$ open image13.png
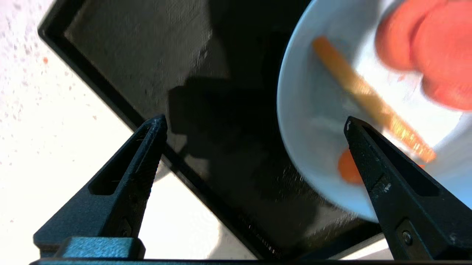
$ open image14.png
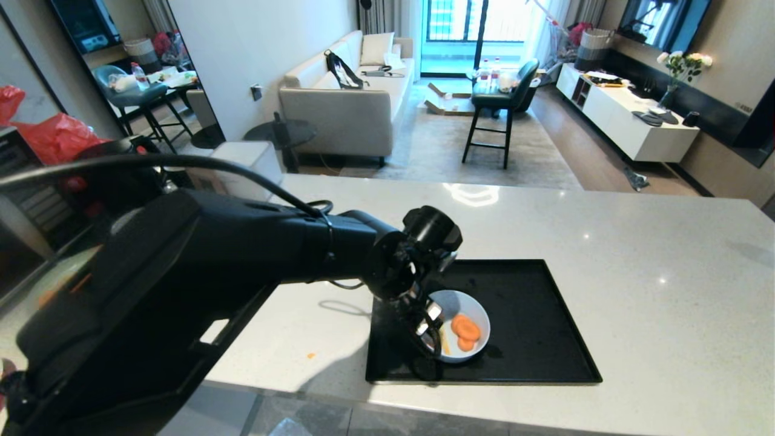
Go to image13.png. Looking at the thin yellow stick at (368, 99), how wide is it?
11 mm

